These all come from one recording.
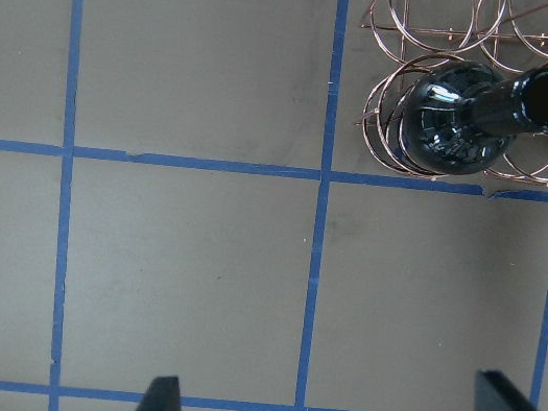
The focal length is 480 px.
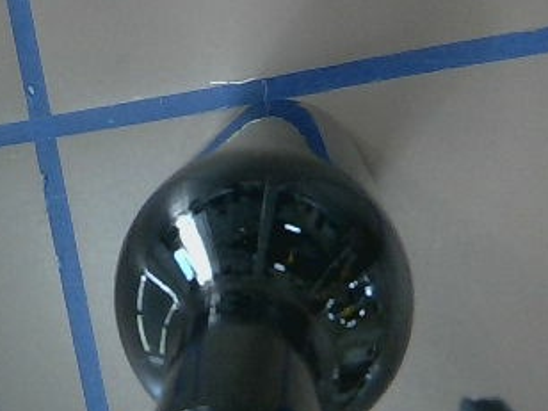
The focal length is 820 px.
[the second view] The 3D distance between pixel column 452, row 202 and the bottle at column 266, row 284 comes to 19 centimeters.
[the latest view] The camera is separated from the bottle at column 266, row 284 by 17 centimeters.
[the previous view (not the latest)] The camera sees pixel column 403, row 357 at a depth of 48 centimeters.
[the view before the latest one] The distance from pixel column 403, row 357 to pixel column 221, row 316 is 19 centimeters.
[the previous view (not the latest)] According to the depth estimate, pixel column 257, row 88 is 45 centimeters from the camera.
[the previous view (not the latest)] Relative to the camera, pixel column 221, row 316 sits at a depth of 48 centimeters.
